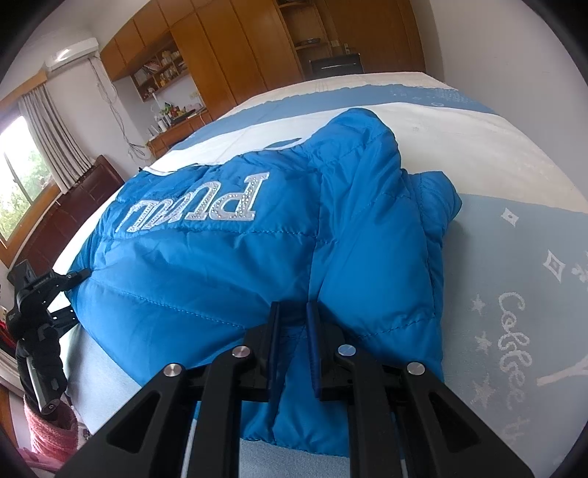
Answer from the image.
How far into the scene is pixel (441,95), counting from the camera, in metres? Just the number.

0.394

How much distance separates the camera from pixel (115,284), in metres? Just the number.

0.155

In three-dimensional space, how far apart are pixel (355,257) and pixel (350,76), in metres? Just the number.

1.134

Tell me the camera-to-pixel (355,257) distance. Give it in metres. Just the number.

0.111

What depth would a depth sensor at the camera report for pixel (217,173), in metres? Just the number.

0.218

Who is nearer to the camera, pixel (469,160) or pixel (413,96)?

pixel (469,160)

